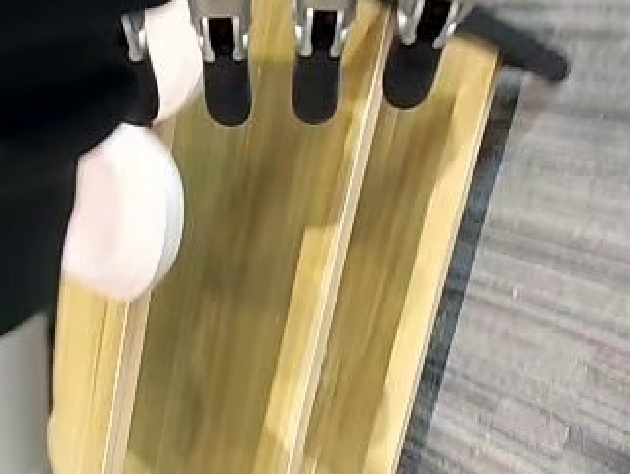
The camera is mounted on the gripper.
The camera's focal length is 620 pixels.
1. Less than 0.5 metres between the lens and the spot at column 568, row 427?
no
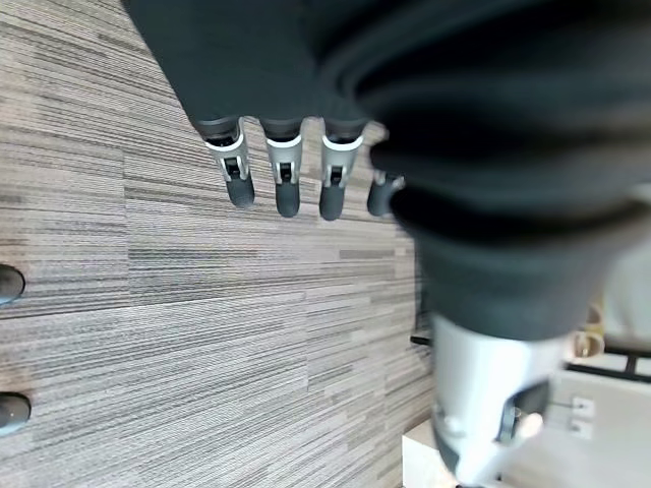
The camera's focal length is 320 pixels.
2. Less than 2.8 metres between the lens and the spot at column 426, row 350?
yes
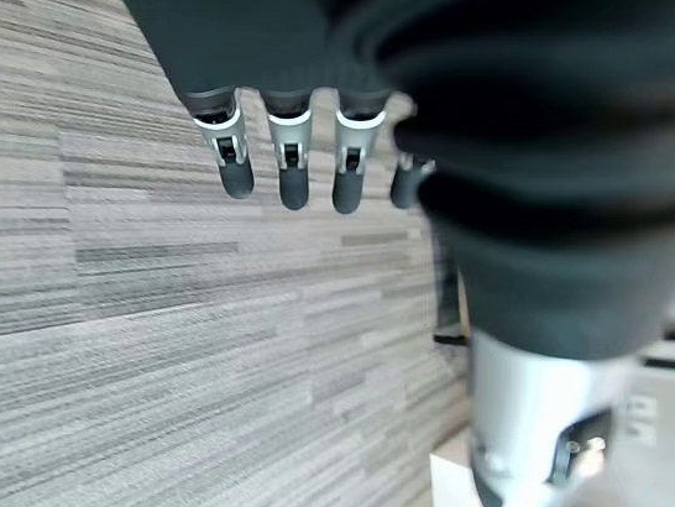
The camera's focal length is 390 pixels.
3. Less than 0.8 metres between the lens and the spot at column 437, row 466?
no
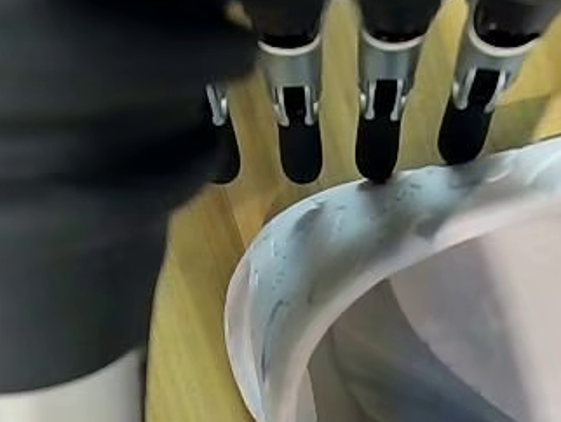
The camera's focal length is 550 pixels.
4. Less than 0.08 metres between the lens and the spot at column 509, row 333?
no
